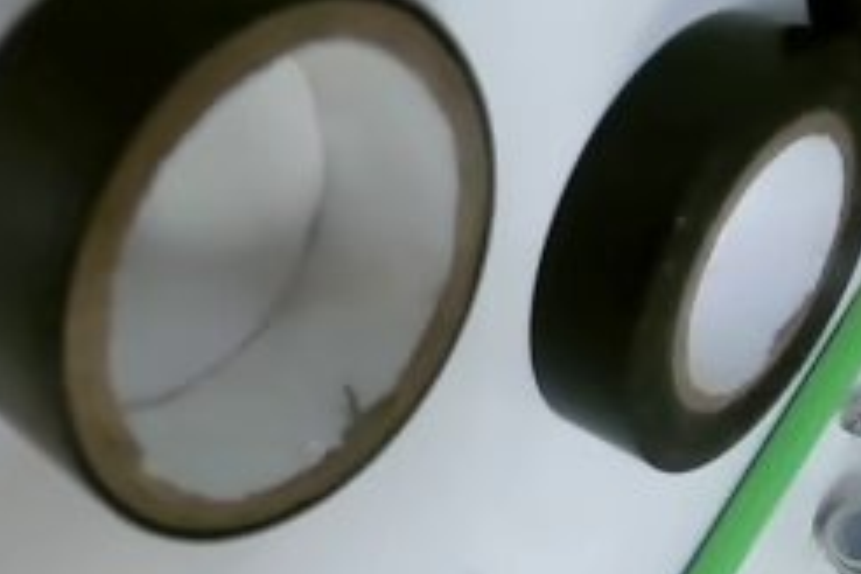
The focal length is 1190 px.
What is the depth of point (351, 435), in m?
0.111
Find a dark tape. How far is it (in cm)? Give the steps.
Pixel: (740, 85)
Opposite edges: (606, 436), (804, 38)
Apparent size = √((804 - 606)² + (436 - 38)²) = 445 px
Physical size ≈ 5.6 cm
Depth = focal length · physical size / apparent size = 1190 · 5.6 / 445 = 15.0 cm
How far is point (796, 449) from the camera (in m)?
0.233
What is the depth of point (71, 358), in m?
0.082
